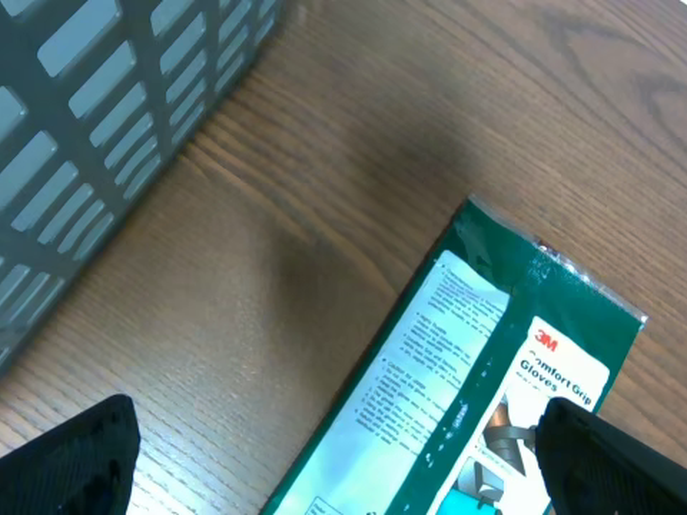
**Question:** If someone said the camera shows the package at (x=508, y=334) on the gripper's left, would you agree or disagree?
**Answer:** Disagree

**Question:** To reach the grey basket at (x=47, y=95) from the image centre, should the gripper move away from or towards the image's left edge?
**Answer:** Towards

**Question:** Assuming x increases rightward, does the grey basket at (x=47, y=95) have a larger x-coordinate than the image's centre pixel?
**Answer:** No

